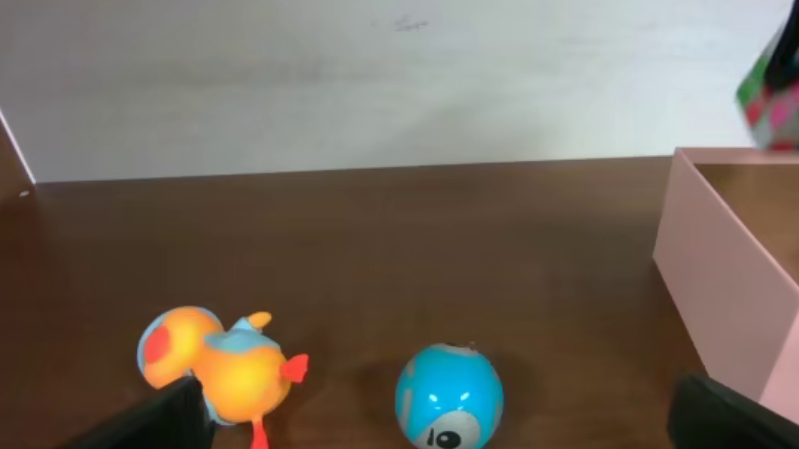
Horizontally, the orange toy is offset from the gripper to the left.
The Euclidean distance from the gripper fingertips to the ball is 6.1 inches.
